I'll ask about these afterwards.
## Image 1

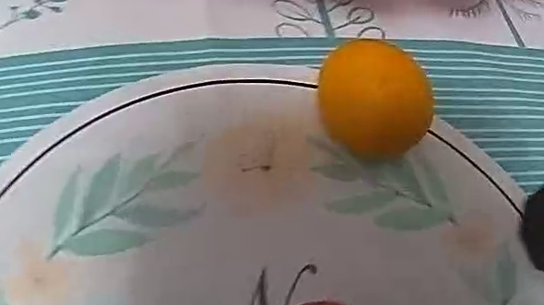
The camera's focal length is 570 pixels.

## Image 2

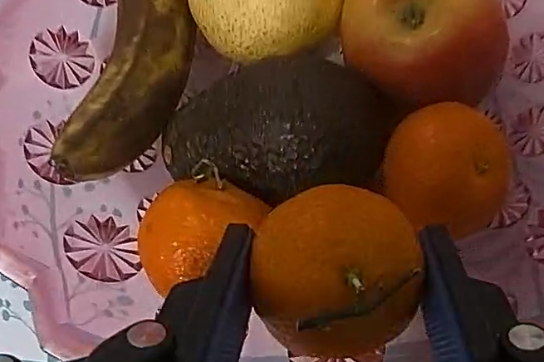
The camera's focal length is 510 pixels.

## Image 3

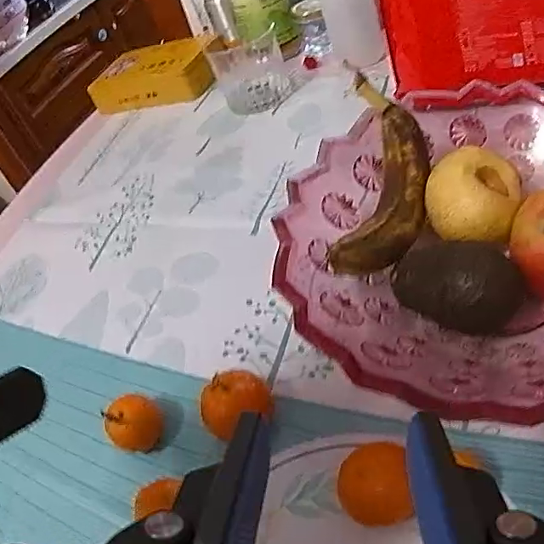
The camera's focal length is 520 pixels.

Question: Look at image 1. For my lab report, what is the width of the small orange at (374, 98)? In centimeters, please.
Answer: 3.3 cm

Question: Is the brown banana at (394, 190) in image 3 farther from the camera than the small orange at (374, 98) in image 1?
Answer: Yes

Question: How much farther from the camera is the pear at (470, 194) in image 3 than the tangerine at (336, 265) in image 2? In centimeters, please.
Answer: 21.8 cm

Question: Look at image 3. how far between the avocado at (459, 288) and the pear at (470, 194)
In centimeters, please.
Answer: 6.8 cm

